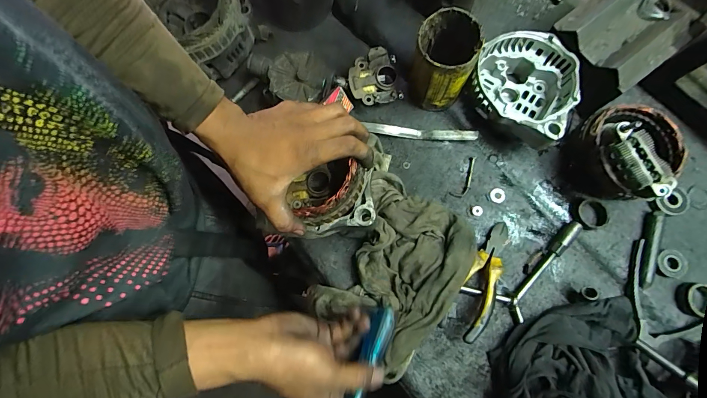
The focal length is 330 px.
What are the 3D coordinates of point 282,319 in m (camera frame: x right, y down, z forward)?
(-0.071, 0.121, 0.332)

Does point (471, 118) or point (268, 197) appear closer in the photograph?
point (268, 197)

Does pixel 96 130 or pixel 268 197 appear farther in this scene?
pixel 268 197

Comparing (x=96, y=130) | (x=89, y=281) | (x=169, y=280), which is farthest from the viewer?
(x=169, y=280)

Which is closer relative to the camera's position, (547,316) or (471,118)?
(547,316)

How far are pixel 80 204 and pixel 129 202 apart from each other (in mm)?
62

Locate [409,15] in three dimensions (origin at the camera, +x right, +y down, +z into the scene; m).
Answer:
(0.086, -0.284, 0.519)

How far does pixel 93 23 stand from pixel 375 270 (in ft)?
1.172

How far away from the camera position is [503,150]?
470mm

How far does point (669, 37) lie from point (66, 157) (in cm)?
62.5

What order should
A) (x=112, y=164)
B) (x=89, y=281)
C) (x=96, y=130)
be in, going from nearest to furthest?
(x=96, y=130) < (x=112, y=164) < (x=89, y=281)

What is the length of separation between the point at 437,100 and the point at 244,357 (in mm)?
383

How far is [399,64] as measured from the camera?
1.643ft

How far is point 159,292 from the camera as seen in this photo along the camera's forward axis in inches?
14.58

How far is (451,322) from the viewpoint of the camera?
42.4cm

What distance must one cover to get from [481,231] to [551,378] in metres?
0.180

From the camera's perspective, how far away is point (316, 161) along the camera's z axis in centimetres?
33.2

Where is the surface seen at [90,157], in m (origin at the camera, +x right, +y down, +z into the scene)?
(-0.195, -0.031, 0.244)

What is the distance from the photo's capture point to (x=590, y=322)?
1.329ft

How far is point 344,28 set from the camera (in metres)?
0.527

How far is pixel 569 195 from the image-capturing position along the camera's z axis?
0.460 meters

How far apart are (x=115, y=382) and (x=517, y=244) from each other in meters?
0.456

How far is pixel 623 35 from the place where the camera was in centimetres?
42.1
